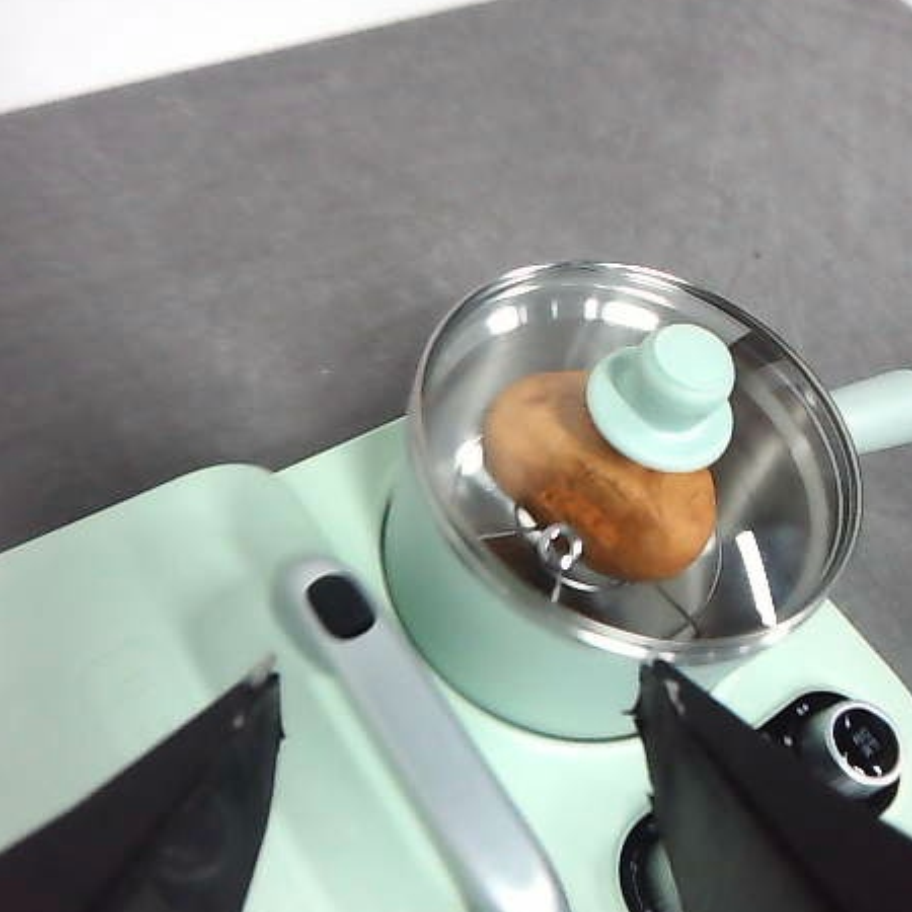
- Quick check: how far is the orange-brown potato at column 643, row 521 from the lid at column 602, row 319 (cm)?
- 9.5 centimetres
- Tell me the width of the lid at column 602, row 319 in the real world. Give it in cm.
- 15.5 centimetres
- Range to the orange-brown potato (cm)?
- 30.4 centimetres
